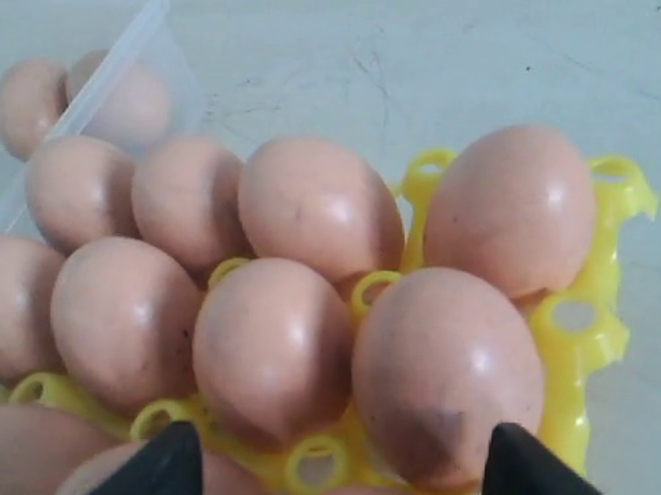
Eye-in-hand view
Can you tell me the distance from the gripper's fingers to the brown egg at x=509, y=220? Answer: around 2.9 inches
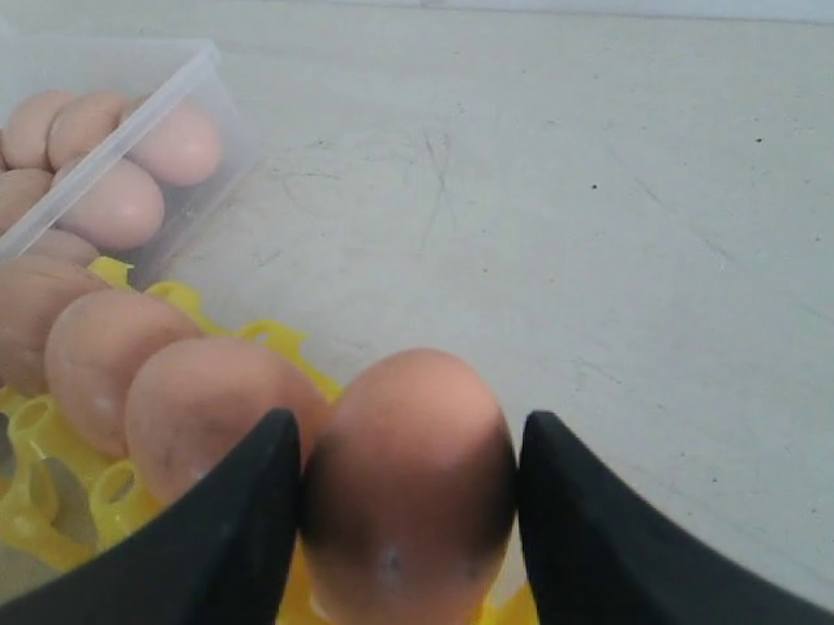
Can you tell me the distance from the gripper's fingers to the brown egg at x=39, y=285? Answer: around 5.4 inches
